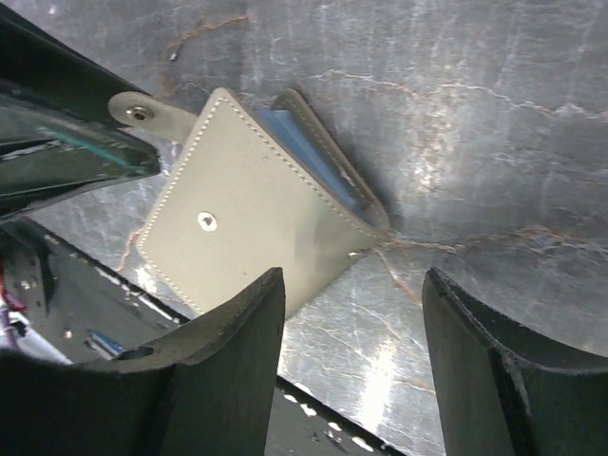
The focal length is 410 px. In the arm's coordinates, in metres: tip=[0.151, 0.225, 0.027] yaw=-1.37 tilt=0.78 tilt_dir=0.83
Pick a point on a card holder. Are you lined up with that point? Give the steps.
Card holder: pixel (255, 213)
Where the gripper would land, going straight down: (382, 256)
Error right in the picture ≈ -0.042 m
Error up in the picture ≈ 0.019 m
Picture right, in the arm's axes = (cos(yaw), sin(yaw)) = (cos(-1.37), sin(-1.37)) = (0.199, -0.980)
Picture up, in the arm's axes = (-sin(yaw), cos(yaw)) = (0.980, 0.199)
Move = error right · picture right + error up · picture up = -0.042 · (0.199, -0.980) + 0.019 · (0.980, 0.199) = (0.010, 0.045) m
Goal = tip + move = (0.151, 0.225) + (0.010, 0.045) = (0.161, 0.270) m
Distance to move = √(0.010² + 0.045²) = 0.046 m
Lined up (within 0.02 m)? 0.046 ≥ 0.02, so no
